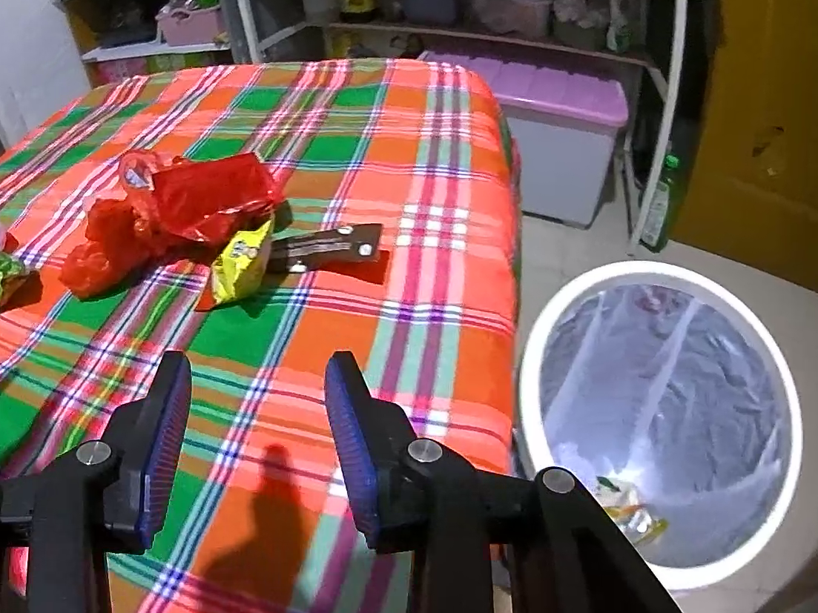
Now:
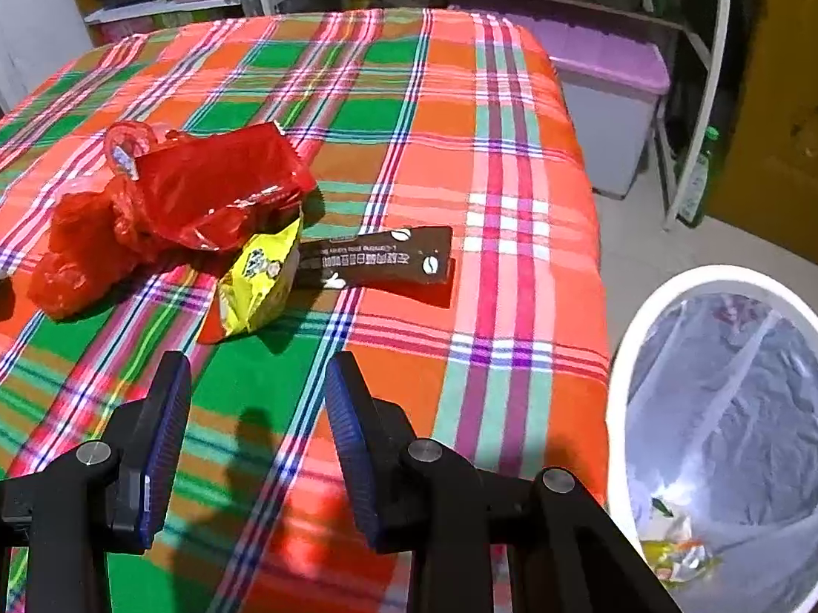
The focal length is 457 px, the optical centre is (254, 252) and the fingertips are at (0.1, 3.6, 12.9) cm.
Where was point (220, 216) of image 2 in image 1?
[213, 219]
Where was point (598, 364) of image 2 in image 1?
[500, 322]
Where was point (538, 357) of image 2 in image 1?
[449, 315]
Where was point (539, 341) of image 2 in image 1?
[450, 304]
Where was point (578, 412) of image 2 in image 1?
[482, 355]
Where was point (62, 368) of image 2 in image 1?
[86, 334]
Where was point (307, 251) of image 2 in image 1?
[277, 245]
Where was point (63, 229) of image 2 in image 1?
[97, 222]
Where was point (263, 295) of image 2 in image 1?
[244, 269]
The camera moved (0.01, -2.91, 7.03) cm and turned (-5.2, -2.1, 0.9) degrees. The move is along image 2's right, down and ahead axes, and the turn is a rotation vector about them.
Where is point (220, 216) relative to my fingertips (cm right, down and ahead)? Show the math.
In image 1: (213, 219)
Lens distortion: small
With the camera's turn undone = (213, 219) rotated by (5.2, 2.1, -0.9) degrees = (229, 178)
Shift in y = 178 - 216 = -38 px
Pixels from centre = 178 - 252 = -74 px
Depth = (focal length * move down - pixels from centre * move ahead) / shift = (457 * (-2.91) - (-74) * 7.03) / (-38) = (-1329.87 - (-520.22)) / (-38) = -809.65 / (-38) = 21.3 cm
Right of the camera = (x - centre x) * depth / focal length = (220 - 254) * 21.3 / 457 = -1.6 cm
Down from the camera = (y - centre y) * depth / focal length = (216 - 252) * 21.3 / 457 = -1.7 cm
Offset = (right, down, depth) - fingertips = (-1.6, -1.7, 21.3) - (0.1, 3.6, 12.9) = (-1.7, -5.3, 8.4) cm
Between the fingers? no
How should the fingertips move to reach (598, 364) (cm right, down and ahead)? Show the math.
In image 1: (500, 322)
Lens distortion: too large to triangulate
Estimated depth: about 14.0 cm
Right of the camera: about 13.7 cm
Down from the camera: about 4.5 cm
Offset = (right, down, depth) - fingertips = (13.7, 4.5, 14.0) - (0.1, 3.6, 12.9) = (13.6, 0.9, 1.1) cm
Between the fingers? no
